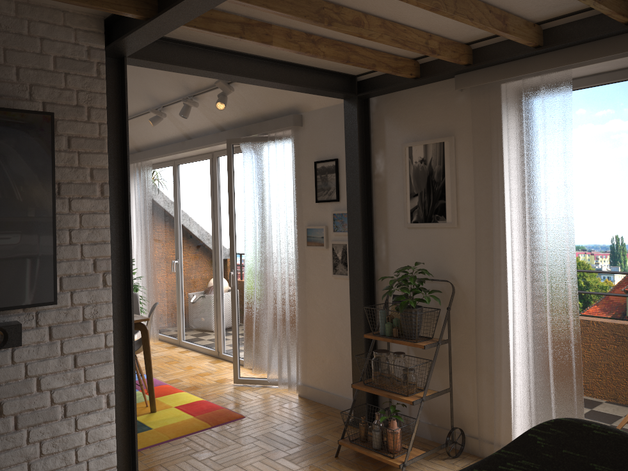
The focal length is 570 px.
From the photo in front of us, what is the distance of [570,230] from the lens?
3027 millimetres

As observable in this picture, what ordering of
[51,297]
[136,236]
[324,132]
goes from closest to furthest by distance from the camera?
[51,297] < [324,132] < [136,236]

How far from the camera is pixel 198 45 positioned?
314 centimetres

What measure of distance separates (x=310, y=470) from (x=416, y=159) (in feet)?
6.79

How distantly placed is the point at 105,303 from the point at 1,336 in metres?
0.47

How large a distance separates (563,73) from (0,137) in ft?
9.08

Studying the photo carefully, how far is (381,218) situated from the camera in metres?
4.07

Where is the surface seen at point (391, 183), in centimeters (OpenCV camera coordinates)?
(55, -37, 399)

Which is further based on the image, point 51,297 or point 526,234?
point 526,234

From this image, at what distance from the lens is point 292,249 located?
15.8ft

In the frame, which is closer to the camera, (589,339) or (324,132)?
(589,339)

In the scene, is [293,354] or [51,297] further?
[293,354]

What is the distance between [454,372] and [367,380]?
0.56 meters

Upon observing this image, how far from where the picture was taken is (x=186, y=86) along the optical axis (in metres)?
5.18

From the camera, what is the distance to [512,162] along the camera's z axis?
10.6 ft

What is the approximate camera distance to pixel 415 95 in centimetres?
380

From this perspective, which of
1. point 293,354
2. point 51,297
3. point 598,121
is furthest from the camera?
point 293,354

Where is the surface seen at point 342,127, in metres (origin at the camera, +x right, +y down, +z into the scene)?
(0.22, -0.83, 4.32)

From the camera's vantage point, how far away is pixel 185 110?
5.29 metres

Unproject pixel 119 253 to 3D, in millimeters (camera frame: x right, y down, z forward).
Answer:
(-994, 89, 2897)

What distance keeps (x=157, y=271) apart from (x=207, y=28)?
518 centimetres

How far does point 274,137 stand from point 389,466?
9.17 feet

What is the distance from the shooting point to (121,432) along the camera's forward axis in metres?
2.92
